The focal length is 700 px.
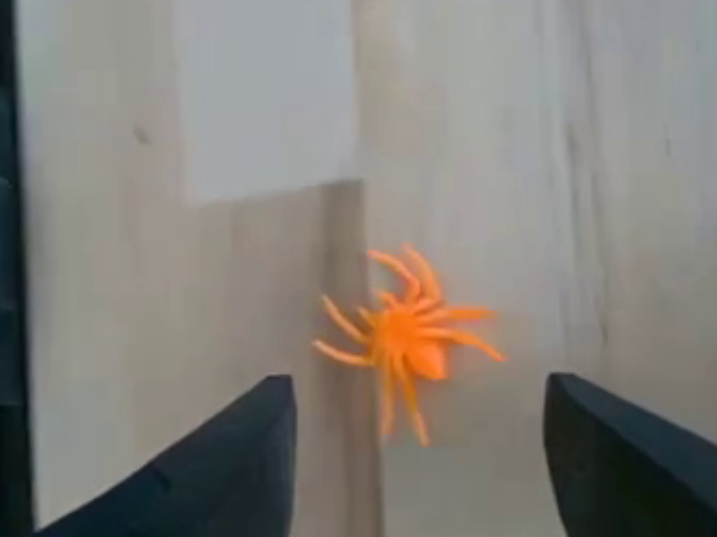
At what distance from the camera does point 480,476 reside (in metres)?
0.125

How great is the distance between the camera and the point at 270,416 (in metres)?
0.087

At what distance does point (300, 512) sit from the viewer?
0.140 metres

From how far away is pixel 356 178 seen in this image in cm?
13.8

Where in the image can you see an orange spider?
[407,341]

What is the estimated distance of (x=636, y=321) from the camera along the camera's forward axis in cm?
11.5

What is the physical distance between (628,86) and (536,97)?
15 millimetres

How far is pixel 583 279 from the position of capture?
4.69 inches

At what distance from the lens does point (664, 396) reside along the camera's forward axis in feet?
0.369

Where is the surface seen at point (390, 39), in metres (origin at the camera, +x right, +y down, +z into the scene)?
(0.006, -0.044, 0.136)

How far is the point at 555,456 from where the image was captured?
10.0cm

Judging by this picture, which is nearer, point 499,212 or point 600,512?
point 600,512

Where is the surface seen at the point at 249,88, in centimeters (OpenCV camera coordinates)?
(-2.3, -3.8, 15.0)

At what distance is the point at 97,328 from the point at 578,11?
0.124 m

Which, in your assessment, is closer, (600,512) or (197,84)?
(600,512)

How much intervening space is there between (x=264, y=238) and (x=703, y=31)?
0.089 m

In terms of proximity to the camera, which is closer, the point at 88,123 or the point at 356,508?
the point at 356,508
